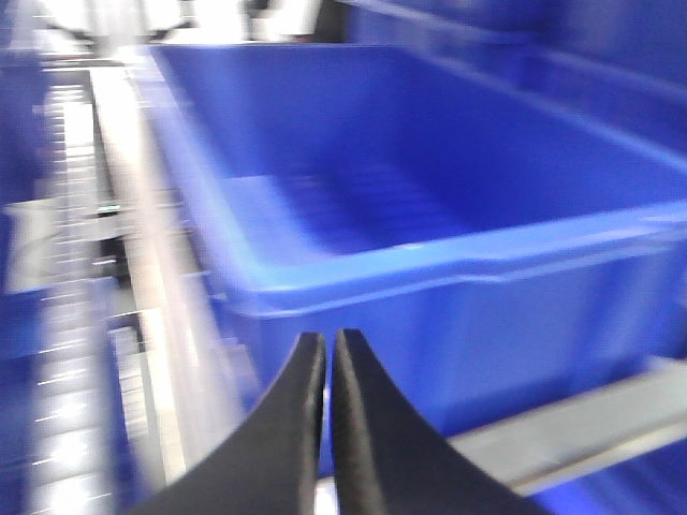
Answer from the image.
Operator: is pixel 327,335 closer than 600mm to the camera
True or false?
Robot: True.
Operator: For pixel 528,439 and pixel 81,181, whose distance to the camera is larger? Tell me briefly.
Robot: The more distant is pixel 81,181.
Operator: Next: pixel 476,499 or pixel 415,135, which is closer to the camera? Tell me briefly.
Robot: Pretty sure it's pixel 476,499.
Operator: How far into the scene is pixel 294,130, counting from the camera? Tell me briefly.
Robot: It's roughly 688mm from the lens.
